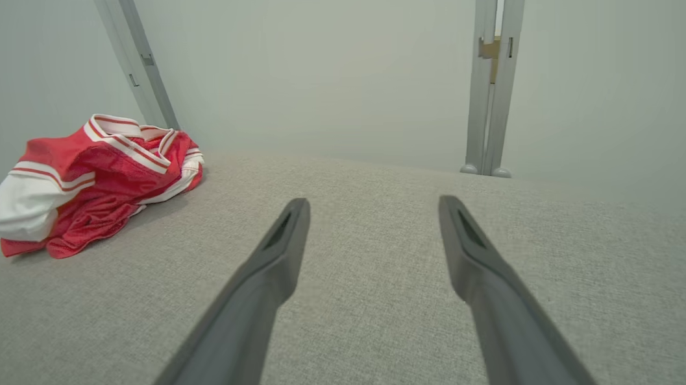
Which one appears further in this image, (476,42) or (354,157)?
(354,157)

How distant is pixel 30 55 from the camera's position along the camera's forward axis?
739 millimetres

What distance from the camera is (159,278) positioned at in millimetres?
305

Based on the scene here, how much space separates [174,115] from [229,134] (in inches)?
9.83

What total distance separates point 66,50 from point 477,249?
1.085 metres

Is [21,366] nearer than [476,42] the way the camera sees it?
Yes

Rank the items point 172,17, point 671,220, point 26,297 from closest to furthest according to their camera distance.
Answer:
point 671,220
point 26,297
point 172,17

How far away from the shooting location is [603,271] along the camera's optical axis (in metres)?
0.239

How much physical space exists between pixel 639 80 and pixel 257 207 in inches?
24.91

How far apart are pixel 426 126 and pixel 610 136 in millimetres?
342

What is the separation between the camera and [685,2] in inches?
16.15

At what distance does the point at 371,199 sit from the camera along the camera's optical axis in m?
0.372

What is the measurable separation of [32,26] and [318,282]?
0.967 meters

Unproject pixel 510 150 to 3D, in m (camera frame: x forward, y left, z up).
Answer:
(0.644, -0.349, 0.088)

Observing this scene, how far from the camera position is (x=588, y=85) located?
0.523 m

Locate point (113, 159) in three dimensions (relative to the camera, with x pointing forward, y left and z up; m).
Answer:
(0.355, 0.249, 0.036)

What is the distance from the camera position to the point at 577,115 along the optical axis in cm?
55.4

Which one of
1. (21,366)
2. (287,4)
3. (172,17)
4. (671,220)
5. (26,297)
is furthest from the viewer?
(172,17)

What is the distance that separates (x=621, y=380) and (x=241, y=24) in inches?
36.53

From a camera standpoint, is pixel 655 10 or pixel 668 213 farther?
pixel 655 10

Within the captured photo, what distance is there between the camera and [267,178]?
0.454m

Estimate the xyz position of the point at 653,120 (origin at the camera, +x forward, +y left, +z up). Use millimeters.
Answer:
(500, -531, 122)

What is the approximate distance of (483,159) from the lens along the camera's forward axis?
68.3 cm
